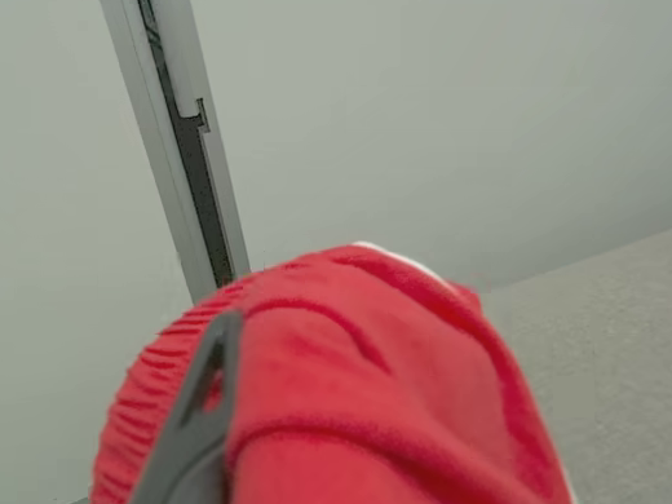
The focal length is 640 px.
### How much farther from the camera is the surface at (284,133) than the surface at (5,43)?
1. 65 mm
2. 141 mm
2

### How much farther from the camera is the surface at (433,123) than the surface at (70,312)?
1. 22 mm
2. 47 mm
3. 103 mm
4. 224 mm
3

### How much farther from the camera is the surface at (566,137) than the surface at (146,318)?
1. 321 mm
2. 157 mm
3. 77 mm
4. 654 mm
2

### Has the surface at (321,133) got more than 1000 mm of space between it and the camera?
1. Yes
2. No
2

